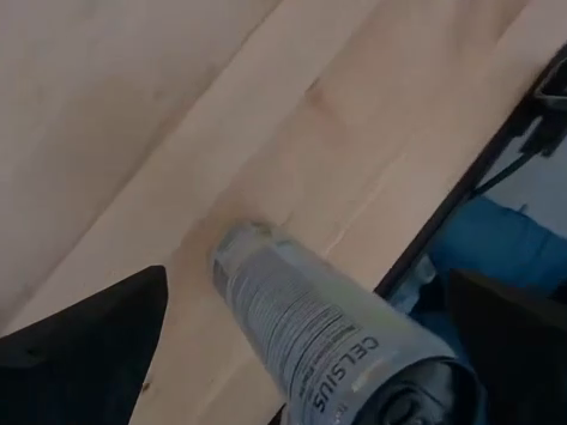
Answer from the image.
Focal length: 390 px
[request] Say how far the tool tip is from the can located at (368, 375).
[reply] Estimated at 2.8 centimetres.
